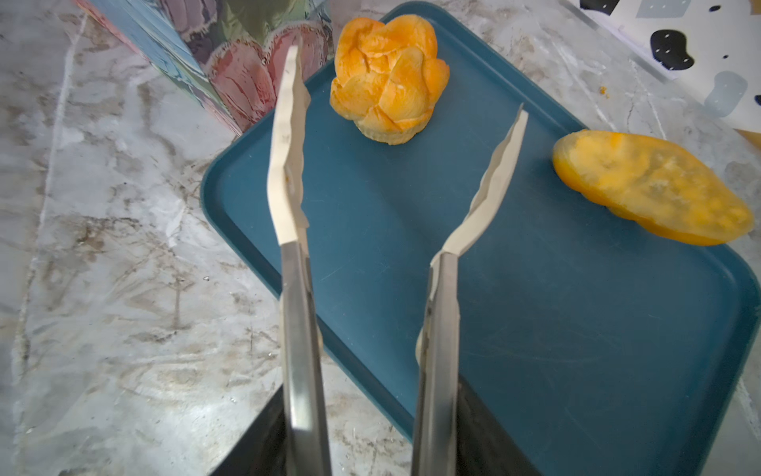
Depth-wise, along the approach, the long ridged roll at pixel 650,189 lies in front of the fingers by 12 cm.
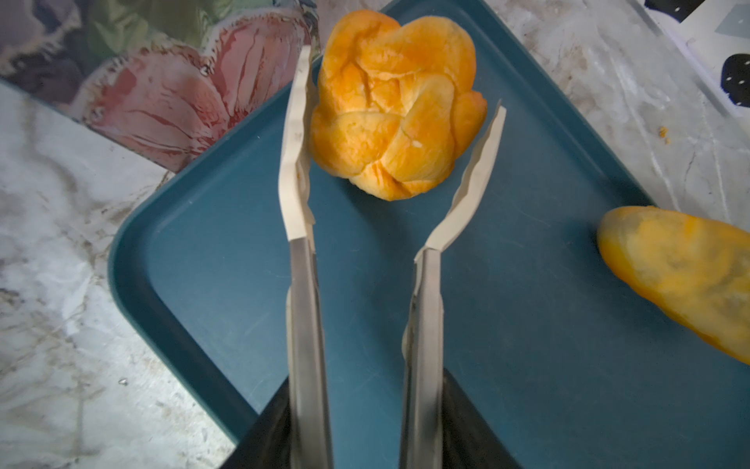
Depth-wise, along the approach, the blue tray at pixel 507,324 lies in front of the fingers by 6 cm.
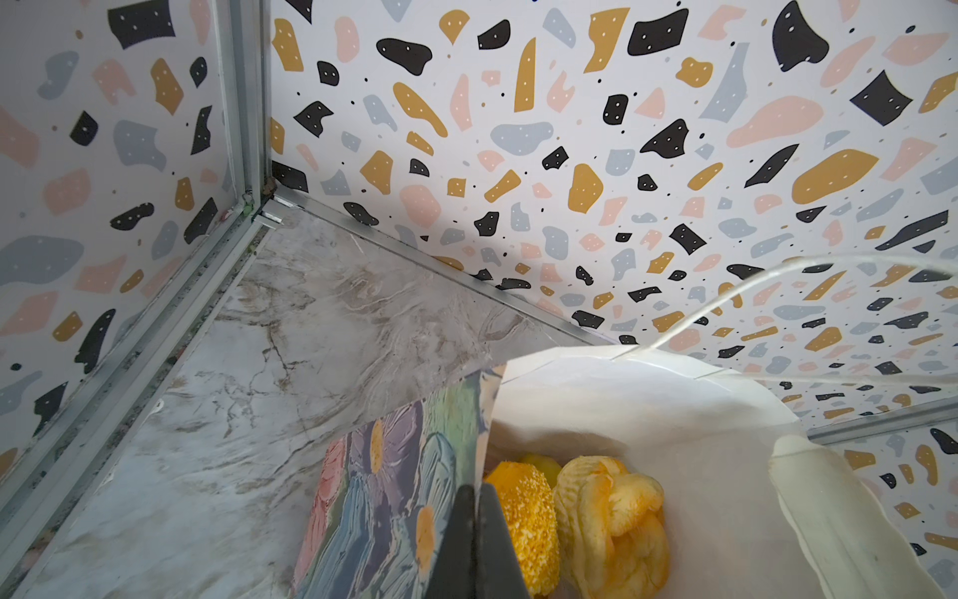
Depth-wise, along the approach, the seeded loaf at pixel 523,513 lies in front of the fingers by 6 cm.
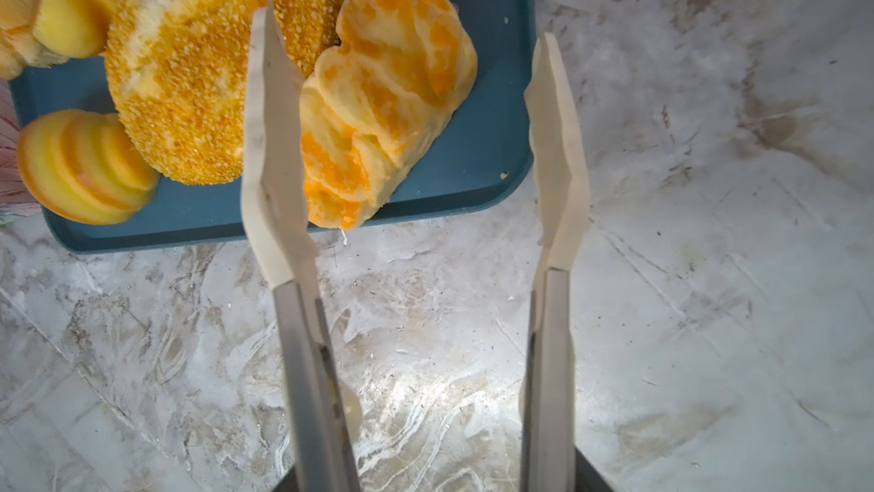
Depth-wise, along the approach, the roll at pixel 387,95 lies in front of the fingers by 10 cm.
